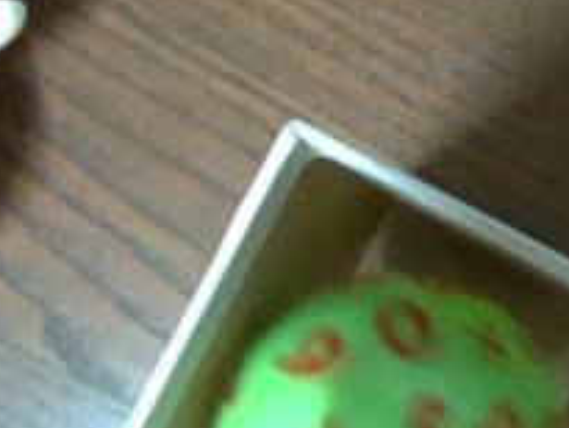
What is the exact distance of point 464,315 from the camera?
15.9 cm

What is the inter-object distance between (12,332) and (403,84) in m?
0.125

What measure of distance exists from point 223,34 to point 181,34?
1.1cm

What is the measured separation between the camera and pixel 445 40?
9.31 inches

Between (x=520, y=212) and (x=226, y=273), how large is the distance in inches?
4.34

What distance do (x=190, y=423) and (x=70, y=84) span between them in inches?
5.03

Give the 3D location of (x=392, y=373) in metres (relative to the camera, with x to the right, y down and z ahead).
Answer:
(0.018, 0.027, 0.148)

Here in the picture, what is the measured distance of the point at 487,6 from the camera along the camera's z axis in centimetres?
23.4

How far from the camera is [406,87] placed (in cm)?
23.8

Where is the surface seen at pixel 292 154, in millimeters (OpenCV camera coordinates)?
(2, -9, 142)

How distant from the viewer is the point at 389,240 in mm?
236

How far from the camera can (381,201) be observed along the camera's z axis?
0.223 m

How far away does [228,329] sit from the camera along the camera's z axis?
0.157m

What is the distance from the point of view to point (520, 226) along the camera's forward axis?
22.7 centimetres

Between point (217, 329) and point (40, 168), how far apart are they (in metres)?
0.128

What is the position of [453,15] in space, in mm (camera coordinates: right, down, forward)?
(45, -52, 236)

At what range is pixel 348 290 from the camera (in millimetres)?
163
